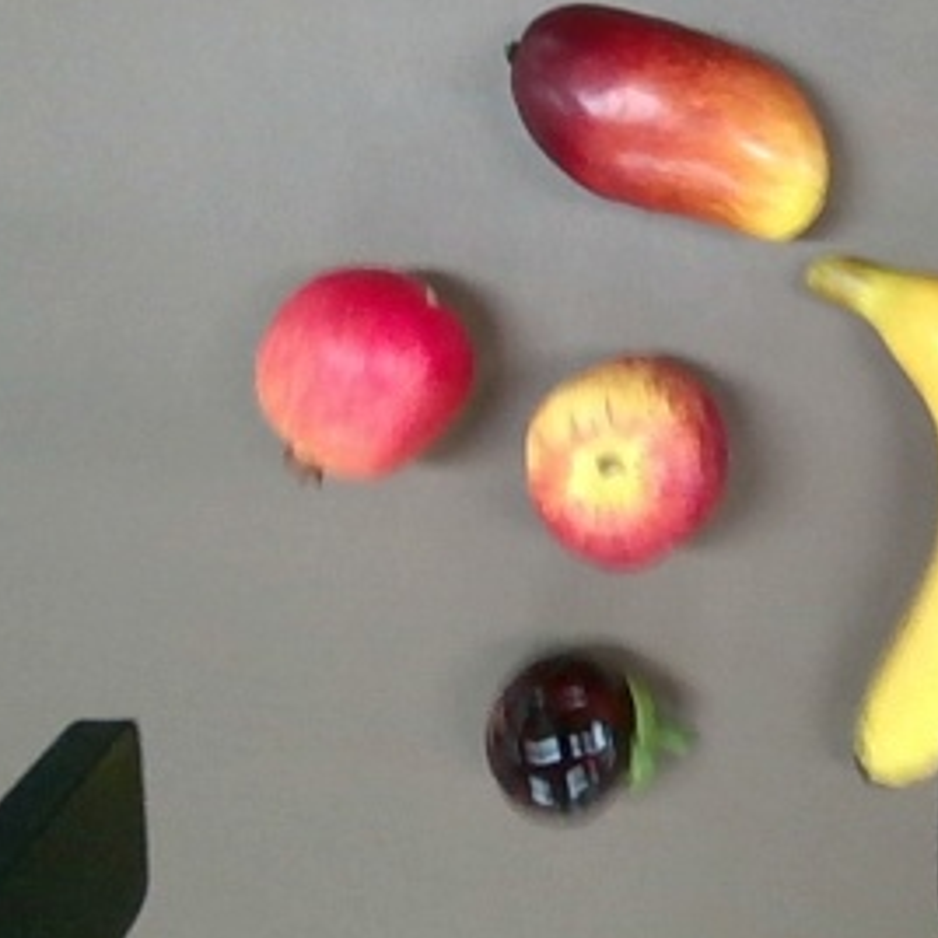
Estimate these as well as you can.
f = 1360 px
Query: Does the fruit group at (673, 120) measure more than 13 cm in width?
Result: Nope
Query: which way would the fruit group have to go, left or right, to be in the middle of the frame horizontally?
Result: left
